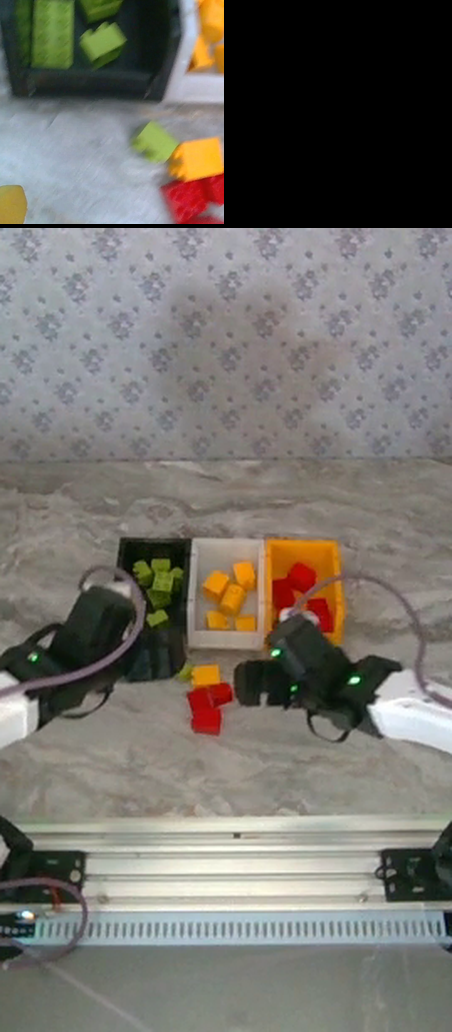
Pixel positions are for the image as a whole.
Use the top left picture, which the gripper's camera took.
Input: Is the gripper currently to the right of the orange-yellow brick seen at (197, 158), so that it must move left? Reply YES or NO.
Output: NO
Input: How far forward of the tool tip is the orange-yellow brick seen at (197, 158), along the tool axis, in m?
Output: 0.102 m
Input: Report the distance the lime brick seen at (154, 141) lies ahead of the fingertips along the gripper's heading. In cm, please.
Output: 10.1 cm
